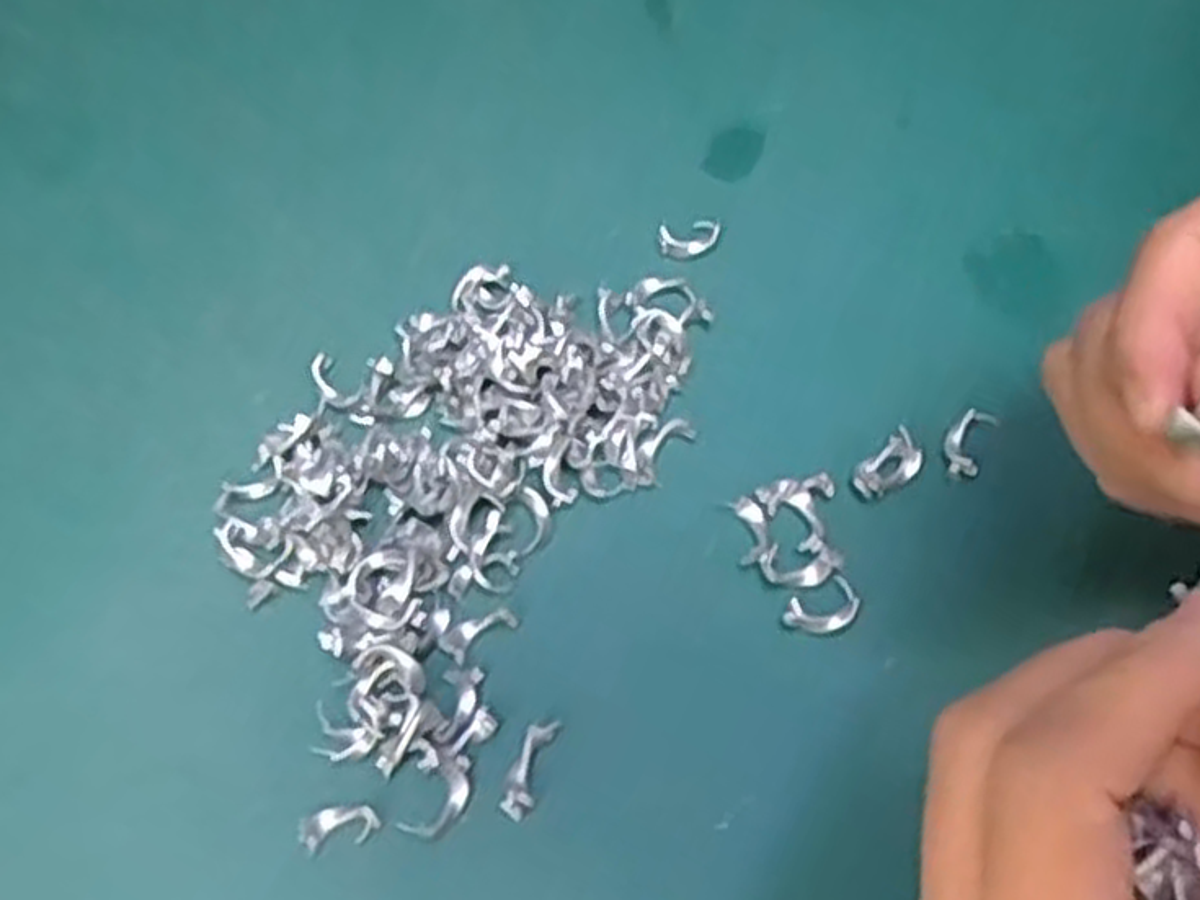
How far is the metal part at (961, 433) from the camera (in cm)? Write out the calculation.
Edge pixels: (978, 409), (952, 477)
Physical size ≈ 2.0 cm
Apparent size = √((978 − 952)² + (477 − 409)²) = 73 px
Focal length ≈ 1210 px
Depth = focal length × physical size / apparent size = 1210 × 2.0 / 73 = 33.2 cm
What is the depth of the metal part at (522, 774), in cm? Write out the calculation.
Edge pixels: (543, 722), (511, 820)
Physical size ≈ 2.5 cm
Apparent size = √((543 − 511)² + (820 − 722)²) = 103 px
Depth = focal length × physical size / apparent size = 1210 × 2.5 / 103 = 29.4 cm
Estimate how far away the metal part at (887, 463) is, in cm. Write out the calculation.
Edge pixels: (859, 496), (916, 443)
Physical size ≈ 2.1 cm
Apparent size = √((916 − 859)² + (496 − 443)²) = 78 px
Depth = focal length × physical size / apparent size = 1210 × 2.1 / 78 = 32.6 cm
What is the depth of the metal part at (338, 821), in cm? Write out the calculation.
Edge pixels: (299, 838), (380, 819)
Physical size ≈ 2.0 cm
Apparent size = √((380 − 299)² + (838 − 819)²) = 83 px
Depth = focal length × physical size / apparent size = 1210 × 2.0 / 83 = 29.2 cm
